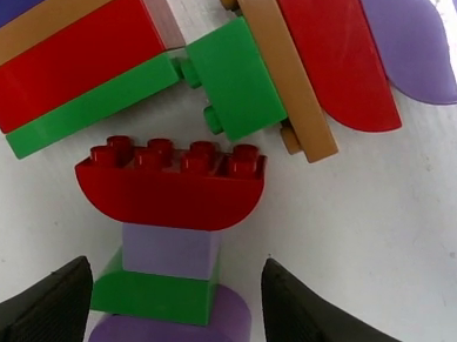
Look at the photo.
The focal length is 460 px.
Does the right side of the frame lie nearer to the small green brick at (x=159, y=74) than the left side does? No
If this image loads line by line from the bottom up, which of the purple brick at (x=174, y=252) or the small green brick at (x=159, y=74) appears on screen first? The purple brick
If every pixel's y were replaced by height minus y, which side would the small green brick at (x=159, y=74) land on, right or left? Left
